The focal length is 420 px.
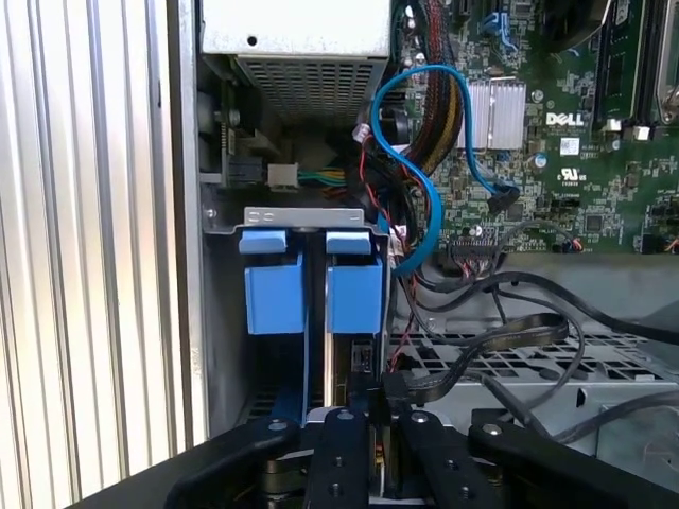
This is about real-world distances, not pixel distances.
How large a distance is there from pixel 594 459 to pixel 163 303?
29.7 centimetres

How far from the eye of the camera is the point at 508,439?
0.324ft

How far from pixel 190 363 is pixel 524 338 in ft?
0.486

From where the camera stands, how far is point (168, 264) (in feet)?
1.029

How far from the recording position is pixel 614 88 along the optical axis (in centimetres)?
26.5

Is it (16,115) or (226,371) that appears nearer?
(226,371)

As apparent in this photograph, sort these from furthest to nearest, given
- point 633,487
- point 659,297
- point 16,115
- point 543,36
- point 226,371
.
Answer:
point 659,297 → point 16,115 → point 543,36 → point 226,371 → point 633,487

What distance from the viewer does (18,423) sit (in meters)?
0.327

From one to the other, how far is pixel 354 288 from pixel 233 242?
0.168 ft

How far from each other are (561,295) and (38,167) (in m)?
0.391

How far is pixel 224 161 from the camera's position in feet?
0.539

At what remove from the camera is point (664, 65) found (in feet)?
0.907

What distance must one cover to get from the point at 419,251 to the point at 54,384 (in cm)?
30.7

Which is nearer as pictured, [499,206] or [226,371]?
[226,371]

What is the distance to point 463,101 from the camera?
20.1cm

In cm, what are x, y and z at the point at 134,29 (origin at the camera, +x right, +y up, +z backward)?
(-14.4, 16.1, -29.0)

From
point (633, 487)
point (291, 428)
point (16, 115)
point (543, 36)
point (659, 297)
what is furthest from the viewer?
point (659, 297)

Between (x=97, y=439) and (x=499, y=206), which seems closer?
(x=499, y=206)

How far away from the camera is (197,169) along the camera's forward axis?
145 mm

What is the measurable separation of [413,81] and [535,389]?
20.3cm

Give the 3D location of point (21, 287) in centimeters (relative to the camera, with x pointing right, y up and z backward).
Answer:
(-23.8, -2.1, -31.0)

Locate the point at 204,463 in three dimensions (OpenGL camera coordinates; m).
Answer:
(-0.030, -0.044, -0.090)

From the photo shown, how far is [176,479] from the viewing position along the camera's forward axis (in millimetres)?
84
